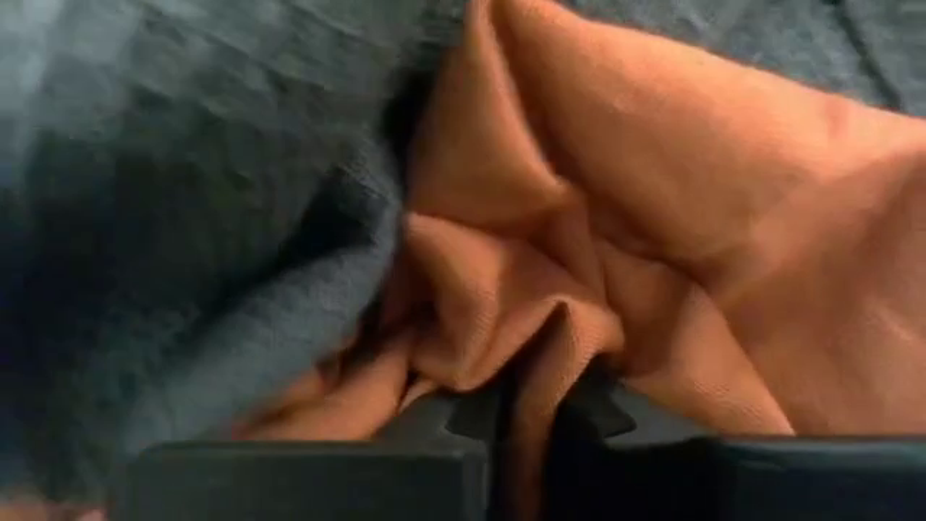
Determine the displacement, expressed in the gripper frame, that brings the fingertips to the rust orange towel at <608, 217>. The arm brings its fingertips to the rust orange towel at <608, 217> by translating the gripper 1.7 centimeters right, 3.2 centimeters up and 0.7 centimeters back.
